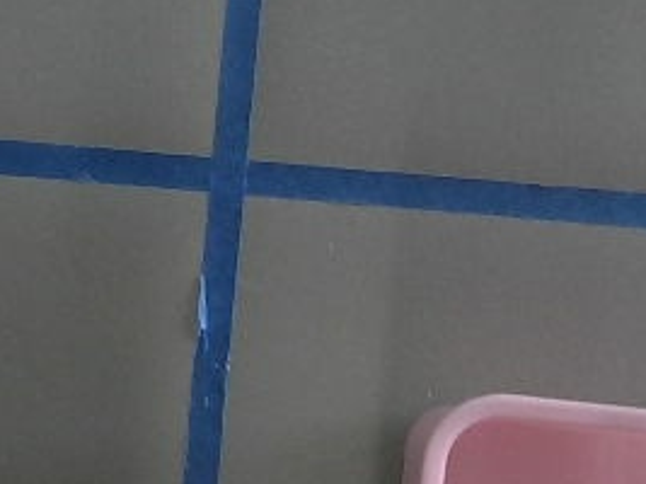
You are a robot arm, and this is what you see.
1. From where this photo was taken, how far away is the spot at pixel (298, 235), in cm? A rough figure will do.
32cm
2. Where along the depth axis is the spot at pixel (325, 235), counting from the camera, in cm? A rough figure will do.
32cm
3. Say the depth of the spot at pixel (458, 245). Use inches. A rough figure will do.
13in
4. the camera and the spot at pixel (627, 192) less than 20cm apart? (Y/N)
N
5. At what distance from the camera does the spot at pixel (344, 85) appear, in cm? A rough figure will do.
32cm
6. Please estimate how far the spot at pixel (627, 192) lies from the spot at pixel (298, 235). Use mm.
95mm
